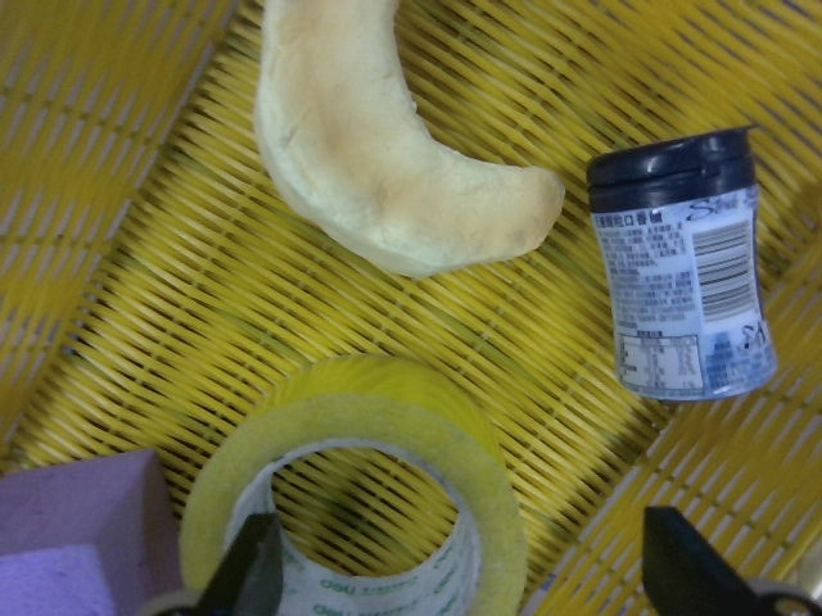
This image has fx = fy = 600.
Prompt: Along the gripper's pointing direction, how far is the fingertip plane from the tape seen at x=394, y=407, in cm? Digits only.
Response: 2.2

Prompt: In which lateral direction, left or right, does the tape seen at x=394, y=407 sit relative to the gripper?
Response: left

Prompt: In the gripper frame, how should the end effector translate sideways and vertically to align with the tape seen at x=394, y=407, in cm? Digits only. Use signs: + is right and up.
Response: (-1.8, 2.6)

